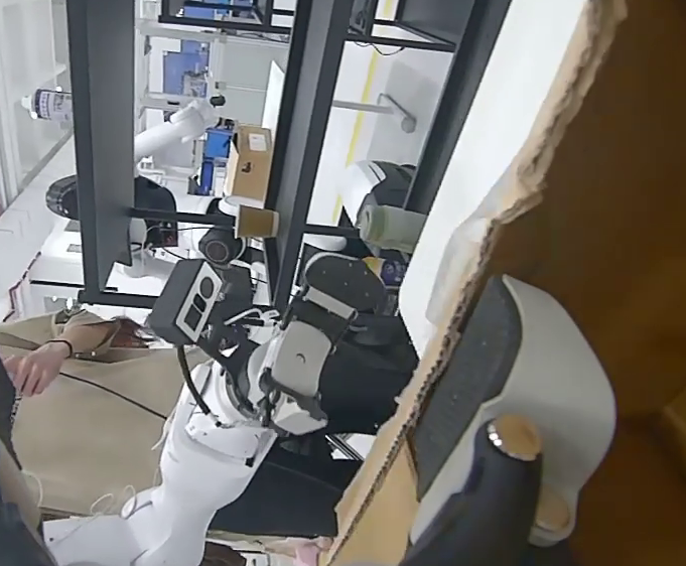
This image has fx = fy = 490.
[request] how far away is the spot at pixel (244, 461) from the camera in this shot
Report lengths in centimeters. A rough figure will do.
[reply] Maybe 53 centimeters.
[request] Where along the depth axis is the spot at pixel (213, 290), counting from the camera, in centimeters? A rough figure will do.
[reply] Roughly 39 centimeters.
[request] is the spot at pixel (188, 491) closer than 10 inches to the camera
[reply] No
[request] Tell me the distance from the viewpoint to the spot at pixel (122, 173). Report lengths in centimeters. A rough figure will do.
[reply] 80 centimeters, roughly.
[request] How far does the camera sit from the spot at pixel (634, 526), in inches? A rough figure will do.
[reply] Estimated at 10 inches.
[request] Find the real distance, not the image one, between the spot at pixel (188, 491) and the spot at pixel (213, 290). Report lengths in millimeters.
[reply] Best guess: 282 millimeters.
